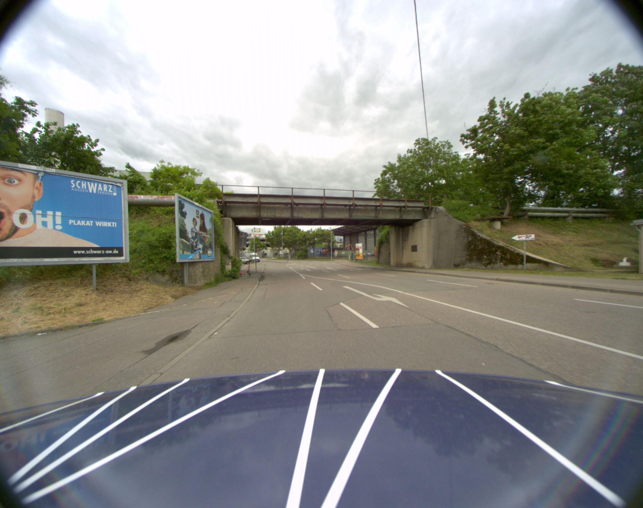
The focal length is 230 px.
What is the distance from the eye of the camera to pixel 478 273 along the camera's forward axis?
609 inches

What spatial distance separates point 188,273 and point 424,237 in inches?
717

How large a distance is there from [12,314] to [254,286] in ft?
28.2

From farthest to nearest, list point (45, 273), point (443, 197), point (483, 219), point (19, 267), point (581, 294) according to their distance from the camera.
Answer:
point (443, 197)
point (483, 219)
point (581, 294)
point (45, 273)
point (19, 267)

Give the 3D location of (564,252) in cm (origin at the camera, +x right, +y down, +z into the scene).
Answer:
(1630, -25, 1520)

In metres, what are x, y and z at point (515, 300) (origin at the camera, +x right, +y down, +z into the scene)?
(6.64, 1.51, 7.79)

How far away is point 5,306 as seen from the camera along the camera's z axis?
6.11 metres

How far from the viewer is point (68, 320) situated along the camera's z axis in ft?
19.1

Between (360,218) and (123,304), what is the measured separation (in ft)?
52.8

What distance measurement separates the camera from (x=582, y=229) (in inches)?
764

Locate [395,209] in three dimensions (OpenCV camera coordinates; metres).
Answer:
(6.35, -4.08, 19.72)

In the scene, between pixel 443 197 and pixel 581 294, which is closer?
pixel 581 294

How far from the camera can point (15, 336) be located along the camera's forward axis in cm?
489

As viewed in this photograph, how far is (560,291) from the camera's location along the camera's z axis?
8585mm

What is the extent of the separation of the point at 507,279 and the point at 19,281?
1980cm

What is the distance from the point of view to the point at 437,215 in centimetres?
1993

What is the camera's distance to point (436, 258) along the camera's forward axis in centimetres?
1961

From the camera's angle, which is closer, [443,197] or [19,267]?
[19,267]

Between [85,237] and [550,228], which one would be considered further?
[550,228]

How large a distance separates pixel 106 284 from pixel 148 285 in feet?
3.91

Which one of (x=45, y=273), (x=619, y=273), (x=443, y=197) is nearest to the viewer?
(x=45, y=273)

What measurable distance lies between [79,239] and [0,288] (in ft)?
7.95

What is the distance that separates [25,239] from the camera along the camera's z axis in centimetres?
635
